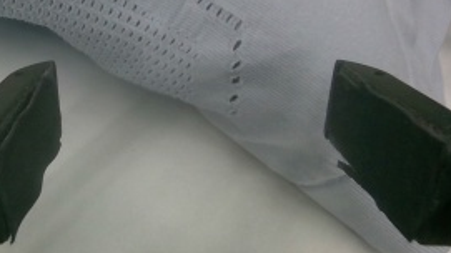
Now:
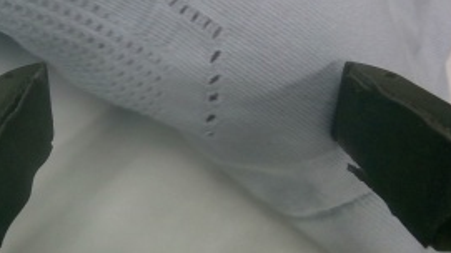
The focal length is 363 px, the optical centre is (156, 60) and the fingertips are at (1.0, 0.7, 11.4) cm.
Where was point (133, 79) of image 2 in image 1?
[167, 66]
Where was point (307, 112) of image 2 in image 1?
[315, 91]
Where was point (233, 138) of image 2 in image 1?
[253, 115]
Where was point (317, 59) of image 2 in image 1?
[323, 46]
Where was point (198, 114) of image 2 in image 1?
[223, 94]
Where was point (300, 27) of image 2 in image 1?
[308, 19]
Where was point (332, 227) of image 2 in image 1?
[339, 193]
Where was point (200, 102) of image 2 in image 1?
[224, 84]
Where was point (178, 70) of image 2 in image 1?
[206, 58]
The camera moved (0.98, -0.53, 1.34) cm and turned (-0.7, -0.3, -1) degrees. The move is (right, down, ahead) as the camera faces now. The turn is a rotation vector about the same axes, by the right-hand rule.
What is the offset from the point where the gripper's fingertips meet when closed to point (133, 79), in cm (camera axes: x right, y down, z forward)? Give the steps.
Same point in image 1: (167, 66)
Lens distortion: small
With the camera's turn undone = (167, 66) rotated by (0.7, 0.3, 1) degrees = (169, 62)
Disparity in x = 169 - 133 = 36 px
Pixels from centre = 169 - 156 = 13 px
Depth = (focal length * move right - pixels from centre * move ahead) / disparity = (363 * 0.98 - 13 * 1.34) / 36 = (355.74 - 17.42) / 36 = 338.32 / 36 = 9.4 cm
Right of the camera = (x - centre x) * depth / focal length = (133 - 156) * 9.4 / 363 = -0.6 cm
Down from the camera = (y - centre y) * depth / focal length = (79 - 60) * 9.4 / 363 = 0.5 cm
From the fingertips = (right, down, depth) - fingertips = (-0.6, 0.5, 9.4) - (1.0, 0.7, 11.4) = (-1.6, -0.2, -2.0) cm
Between the fingers? yes
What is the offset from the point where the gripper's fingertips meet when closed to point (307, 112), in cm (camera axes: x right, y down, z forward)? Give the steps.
Same point in image 1: (315, 91)
Lens distortion: small
With the camera's turn undone = (315, 91) rotated by (0.7, 0.3, 1) degrees = (317, 89)
Disparity in y = 89 - 112 = -23 px
Pixels from centre = 89 - 60 = 29 px
Depth = (focal length * move down - pixels from centre * move ahead) / disparity = (363 * (-0.53) - 29 * 1.34) / (-23) = (-192.39 - 38.86) / (-23) = -231.25 / (-23) = 10.1 cm
Right of the camera = (x - centre x) * depth / focal length = (307 - 156) * 10.1 / 363 = 4.2 cm
Down from the camera = (y - centre y) * depth / focal length = (112 - 60) * 10.1 / 363 = 1.4 cm
From the fingertips = (right, down, depth) - fingertips = (4.2, 1.4, 10.1) - (1.0, 0.7, 11.4) = (3.2, 0.7, -1.3) cm
Between the fingers? maybe
